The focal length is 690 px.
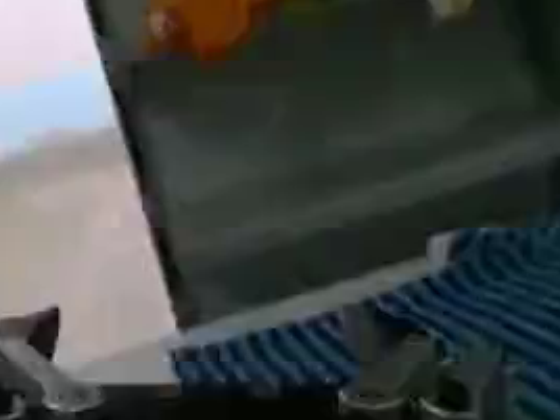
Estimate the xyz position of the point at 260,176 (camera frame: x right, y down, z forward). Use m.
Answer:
(-0.049, -0.075, 1.540)

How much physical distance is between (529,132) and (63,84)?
1.015 meters

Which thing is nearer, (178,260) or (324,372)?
(324,372)

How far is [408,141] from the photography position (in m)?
1.534

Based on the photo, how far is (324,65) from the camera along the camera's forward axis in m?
1.531

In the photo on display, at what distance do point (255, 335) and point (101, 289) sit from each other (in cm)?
121.6

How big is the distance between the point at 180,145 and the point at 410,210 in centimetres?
52.8

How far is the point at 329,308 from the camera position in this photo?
59.7 cm

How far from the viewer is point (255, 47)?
58.65 inches

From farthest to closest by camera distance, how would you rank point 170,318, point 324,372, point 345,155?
point 170,318
point 345,155
point 324,372

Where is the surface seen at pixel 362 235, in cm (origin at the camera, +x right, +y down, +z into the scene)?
(17.4, 5.2, 158.9)

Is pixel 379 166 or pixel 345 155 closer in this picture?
pixel 379 166

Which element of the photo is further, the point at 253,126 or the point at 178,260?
the point at 253,126

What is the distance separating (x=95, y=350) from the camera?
1.710 m

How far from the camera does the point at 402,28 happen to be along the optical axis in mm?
1556

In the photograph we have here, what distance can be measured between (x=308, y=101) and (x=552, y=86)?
21.02 inches

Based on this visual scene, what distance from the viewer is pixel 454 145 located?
1412 mm

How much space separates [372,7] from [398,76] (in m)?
0.162

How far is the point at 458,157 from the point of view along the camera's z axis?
51.14 inches

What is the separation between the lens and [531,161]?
1270 mm

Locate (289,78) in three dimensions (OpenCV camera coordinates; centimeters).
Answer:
(1.7, -28.9, 151.8)

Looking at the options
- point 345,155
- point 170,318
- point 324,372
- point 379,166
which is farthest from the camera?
point 170,318

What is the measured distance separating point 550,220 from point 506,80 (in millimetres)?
1052
